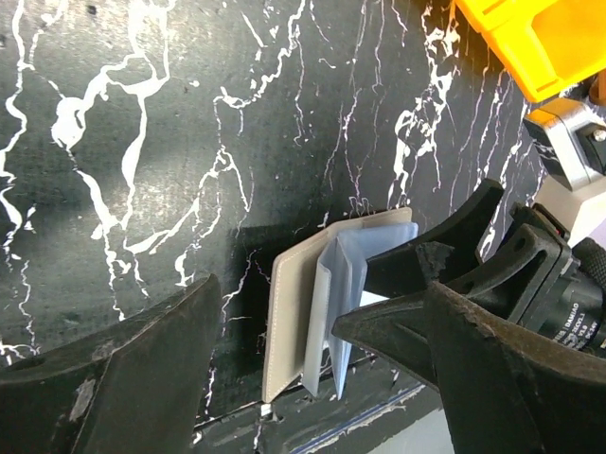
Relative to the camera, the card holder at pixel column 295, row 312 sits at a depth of 254 millimetres.
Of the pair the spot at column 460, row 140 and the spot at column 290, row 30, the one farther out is the spot at column 460, row 140.
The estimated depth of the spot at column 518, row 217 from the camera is 231 millimetres.
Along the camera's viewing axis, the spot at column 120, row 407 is 76 millimetres out.
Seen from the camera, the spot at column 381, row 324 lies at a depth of 225 millimetres.
